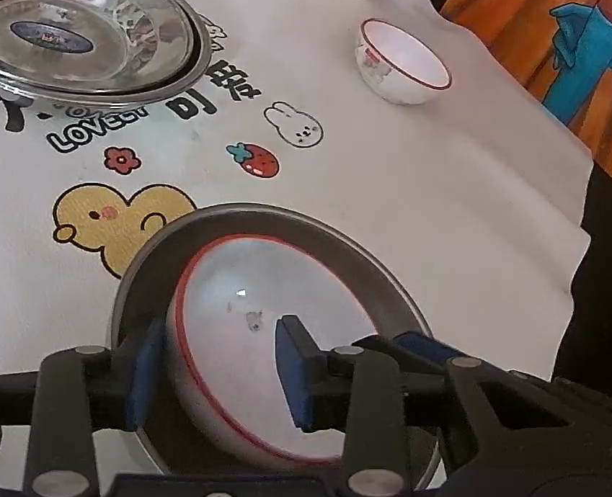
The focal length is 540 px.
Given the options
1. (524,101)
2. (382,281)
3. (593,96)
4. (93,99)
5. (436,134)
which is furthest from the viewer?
(593,96)

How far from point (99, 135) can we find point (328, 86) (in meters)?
0.197

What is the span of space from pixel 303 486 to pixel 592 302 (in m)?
1.152

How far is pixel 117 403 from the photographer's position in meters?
0.093

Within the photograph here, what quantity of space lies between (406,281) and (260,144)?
0.117 m

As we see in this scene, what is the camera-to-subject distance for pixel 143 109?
0.936 feet

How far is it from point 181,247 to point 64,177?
9.8 centimetres

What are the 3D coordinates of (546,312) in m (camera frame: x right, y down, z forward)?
(0.174, 0.048, 0.360)

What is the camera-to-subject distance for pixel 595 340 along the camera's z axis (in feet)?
3.516

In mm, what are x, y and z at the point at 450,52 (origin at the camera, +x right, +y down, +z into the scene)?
(173, -220, 579)

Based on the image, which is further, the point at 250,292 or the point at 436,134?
the point at 436,134

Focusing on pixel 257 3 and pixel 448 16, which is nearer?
pixel 257 3

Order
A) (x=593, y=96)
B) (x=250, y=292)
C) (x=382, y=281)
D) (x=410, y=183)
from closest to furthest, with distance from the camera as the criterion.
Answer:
(x=250, y=292) < (x=382, y=281) < (x=410, y=183) < (x=593, y=96)

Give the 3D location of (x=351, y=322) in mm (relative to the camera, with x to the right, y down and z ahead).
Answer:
(17, 27, 197)

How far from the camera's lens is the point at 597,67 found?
803 millimetres

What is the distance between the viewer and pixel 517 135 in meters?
0.526

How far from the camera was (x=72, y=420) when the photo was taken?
73 millimetres

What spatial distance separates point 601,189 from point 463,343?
0.790 meters

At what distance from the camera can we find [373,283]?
7.94 inches

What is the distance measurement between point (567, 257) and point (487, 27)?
0.600 meters

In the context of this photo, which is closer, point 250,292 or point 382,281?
point 250,292

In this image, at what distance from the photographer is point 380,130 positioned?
392mm

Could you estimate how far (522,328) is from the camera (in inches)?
13.16
